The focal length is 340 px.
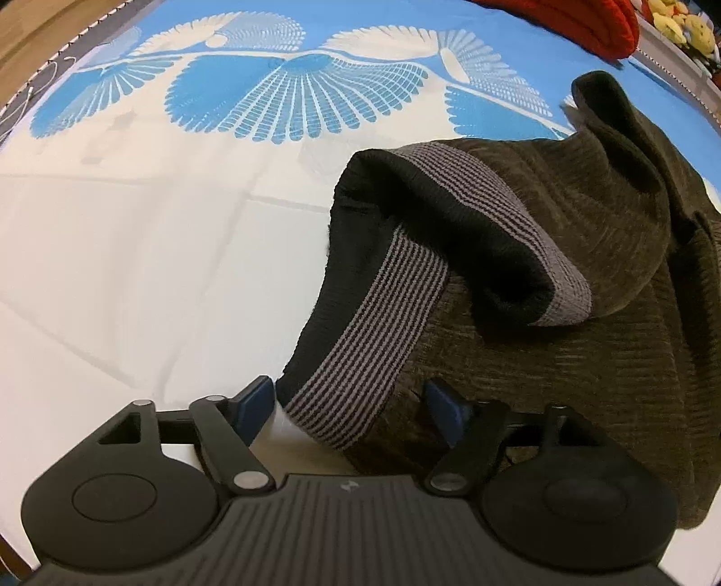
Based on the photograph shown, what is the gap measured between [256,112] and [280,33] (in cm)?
19.4

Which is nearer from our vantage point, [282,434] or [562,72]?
[282,434]

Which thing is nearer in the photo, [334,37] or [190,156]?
[190,156]

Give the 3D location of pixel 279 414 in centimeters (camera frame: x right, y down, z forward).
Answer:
(-3.8, 5.8, 16.6)

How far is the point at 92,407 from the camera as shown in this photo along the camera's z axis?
0.515ft

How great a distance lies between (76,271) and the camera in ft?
0.62

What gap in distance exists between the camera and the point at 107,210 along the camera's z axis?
211mm

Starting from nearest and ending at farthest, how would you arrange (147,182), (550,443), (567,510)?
(567,510) < (550,443) < (147,182)

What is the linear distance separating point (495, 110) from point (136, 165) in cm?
34.5

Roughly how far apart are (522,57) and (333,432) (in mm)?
537

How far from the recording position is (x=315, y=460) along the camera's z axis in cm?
15.7

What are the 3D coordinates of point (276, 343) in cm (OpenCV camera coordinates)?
(-4.2, 2.3, 18.2)

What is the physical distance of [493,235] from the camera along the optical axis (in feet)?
0.46

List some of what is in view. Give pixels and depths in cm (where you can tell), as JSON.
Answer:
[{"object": "dark brown corduroy pants", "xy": [585, 315]}, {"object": "striped grey waistband", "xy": [360, 360]}, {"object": "blue-and-white bedsheet", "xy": [135, 270], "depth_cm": 19.3}]

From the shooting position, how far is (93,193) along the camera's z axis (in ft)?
0.71

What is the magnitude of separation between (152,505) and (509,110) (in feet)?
1.30

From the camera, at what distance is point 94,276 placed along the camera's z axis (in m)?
0.19

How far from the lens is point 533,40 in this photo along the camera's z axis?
0.40 metres
